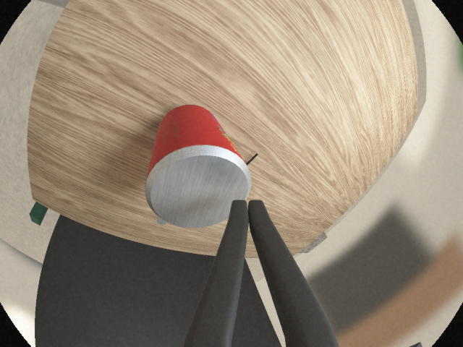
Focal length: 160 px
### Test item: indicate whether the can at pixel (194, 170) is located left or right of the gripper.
Left

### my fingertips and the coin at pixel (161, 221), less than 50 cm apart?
Yep

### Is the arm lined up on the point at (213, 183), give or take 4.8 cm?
Yep

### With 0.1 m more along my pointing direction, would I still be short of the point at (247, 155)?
Yep

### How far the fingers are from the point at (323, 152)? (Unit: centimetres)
About 25.5 cm

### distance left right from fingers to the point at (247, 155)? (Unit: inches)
Right 0.5 in

